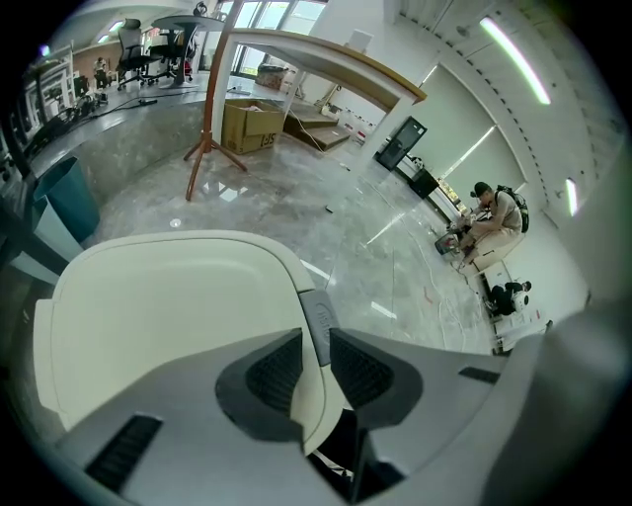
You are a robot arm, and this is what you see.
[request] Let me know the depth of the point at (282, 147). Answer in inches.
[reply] 45.3 in.
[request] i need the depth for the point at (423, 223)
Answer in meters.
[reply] 1.758 m.
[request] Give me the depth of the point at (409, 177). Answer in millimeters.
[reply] 2770 mm.
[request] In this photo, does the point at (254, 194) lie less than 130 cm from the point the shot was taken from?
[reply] Yes.
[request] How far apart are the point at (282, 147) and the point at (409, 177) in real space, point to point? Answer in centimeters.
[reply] 297.7 cm.
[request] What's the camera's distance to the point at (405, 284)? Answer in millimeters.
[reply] 895 mm.
